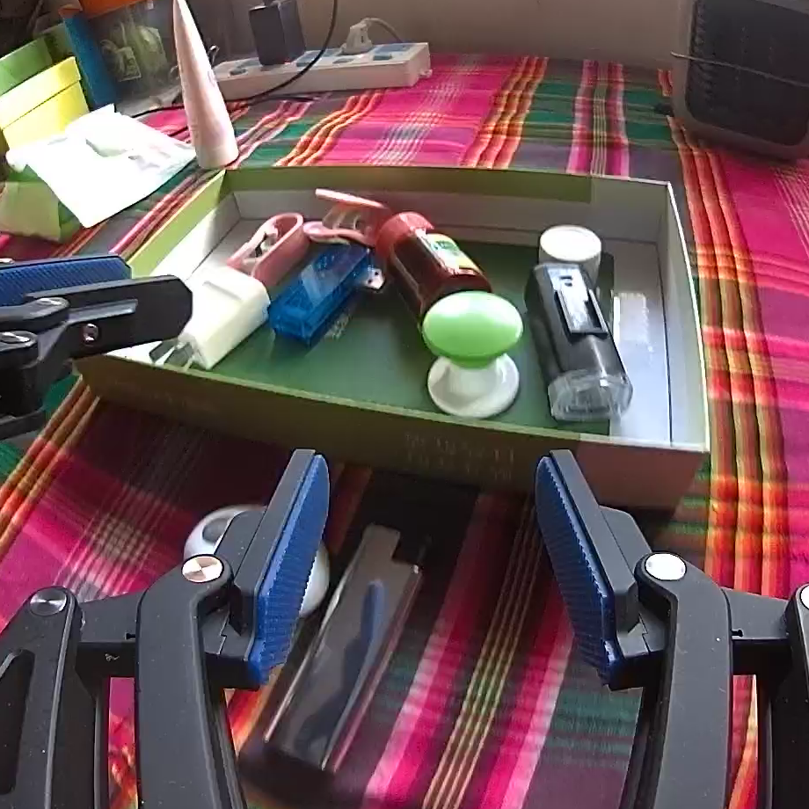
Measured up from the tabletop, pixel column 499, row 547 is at 0.0 inches.
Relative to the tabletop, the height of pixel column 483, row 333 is 1.3 inches.
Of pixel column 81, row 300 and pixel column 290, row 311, pixel column 290, row 311 is lower.
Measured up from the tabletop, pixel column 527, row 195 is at 0.9 inches.
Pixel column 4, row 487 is 0.0 inches above the tabletop.
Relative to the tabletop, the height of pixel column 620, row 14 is 1.9 inches.
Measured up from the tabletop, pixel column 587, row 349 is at 0.9 inches.
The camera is 6.1 inches above the tabletop.
